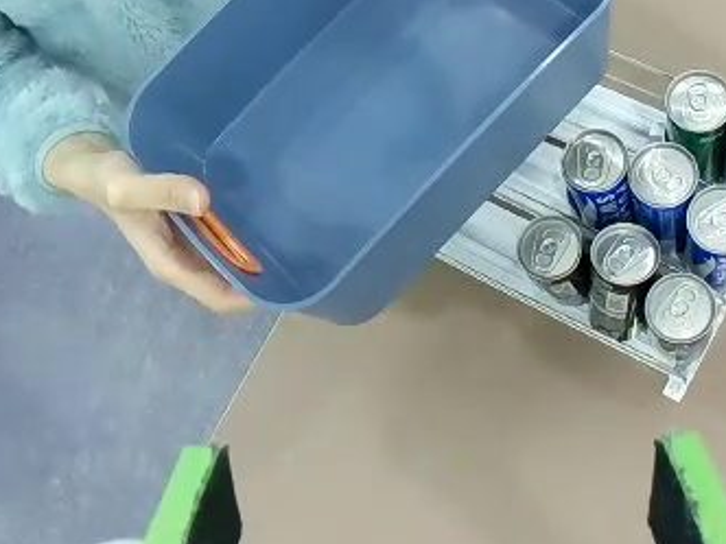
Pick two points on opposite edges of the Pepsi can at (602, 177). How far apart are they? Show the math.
Real size ~ 4.6 cm
Endpoints: (565, 181), (626, 176)
Size in pixels = sqrt((626 - 565)**2 + (181 - 176)**2) = 61 px
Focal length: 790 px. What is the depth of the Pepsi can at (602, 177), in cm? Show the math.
Distance = focal length * real size / size in pixels = 790 * 4.6 / 61 = 59.6 cm
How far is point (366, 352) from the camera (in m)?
0.739
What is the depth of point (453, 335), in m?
0.718
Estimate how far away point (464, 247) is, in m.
0.737
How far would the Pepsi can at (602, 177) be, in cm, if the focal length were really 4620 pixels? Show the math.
Distance = focal length * real size / size in pixels = 4620 * 4.6 / 61 = 348.4 cm
